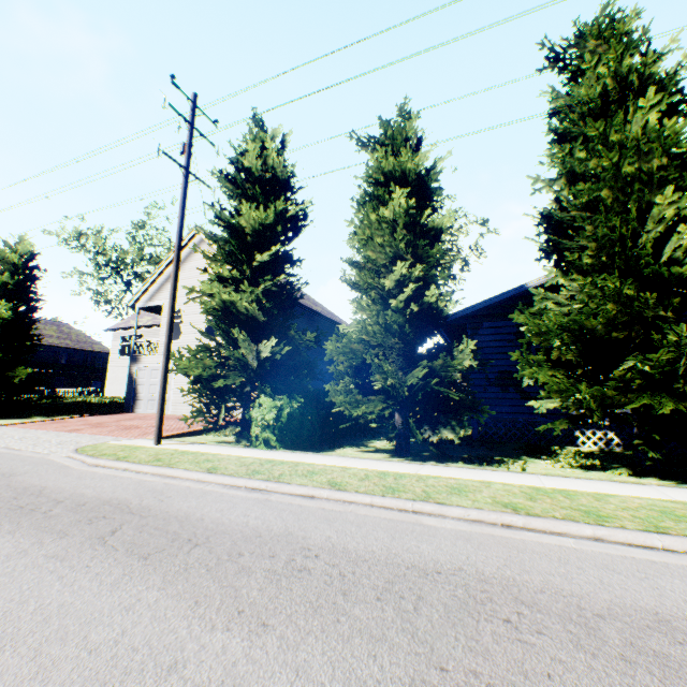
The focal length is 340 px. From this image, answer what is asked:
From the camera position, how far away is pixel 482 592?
9.02ft

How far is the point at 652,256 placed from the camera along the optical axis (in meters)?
7.95

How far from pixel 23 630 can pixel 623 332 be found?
9722 mm

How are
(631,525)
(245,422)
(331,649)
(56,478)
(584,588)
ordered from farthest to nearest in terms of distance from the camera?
(245,422)
(56,478)
(631,525)
(584,588)
(331,649)

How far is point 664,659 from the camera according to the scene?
6.72 feet

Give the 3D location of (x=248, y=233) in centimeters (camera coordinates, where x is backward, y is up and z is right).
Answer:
(-1215, 389, -336)

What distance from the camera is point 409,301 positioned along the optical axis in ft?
31.9

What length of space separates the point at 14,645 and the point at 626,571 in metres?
4.70

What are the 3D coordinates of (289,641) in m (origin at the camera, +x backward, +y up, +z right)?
(-2.13, -1.85, -0.34)

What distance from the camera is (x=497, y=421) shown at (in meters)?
12.1

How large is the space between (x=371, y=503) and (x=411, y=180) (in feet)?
29.1

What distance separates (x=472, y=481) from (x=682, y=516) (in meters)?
2.71

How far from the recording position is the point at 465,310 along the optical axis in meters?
12.6

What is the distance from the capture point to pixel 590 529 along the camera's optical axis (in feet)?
13.0

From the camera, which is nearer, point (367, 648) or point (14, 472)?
point (367, 648)

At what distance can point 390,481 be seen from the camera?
6.06 m

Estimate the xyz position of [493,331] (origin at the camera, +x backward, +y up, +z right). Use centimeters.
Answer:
(-1256, 45, 548)

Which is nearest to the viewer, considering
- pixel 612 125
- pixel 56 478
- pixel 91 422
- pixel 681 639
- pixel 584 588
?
pixel 681 639

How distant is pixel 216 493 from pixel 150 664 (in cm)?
375

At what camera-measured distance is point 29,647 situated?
6.65ft

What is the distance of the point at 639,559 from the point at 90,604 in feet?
15.9

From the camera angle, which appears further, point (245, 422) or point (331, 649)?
point (245, 422)

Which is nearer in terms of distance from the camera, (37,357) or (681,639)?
(681,639)
